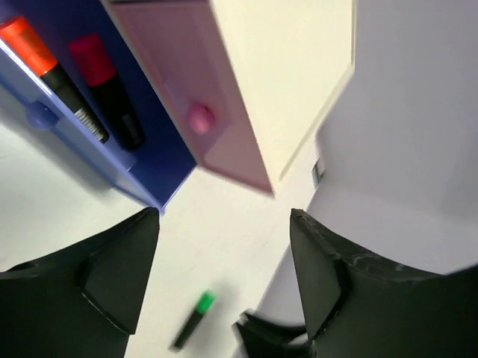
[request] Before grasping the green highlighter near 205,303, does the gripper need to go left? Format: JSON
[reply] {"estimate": true}
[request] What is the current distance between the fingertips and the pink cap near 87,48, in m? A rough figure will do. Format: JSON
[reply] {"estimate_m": 0.18}
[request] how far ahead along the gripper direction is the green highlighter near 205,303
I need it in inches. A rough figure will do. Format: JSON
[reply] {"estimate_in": 3}
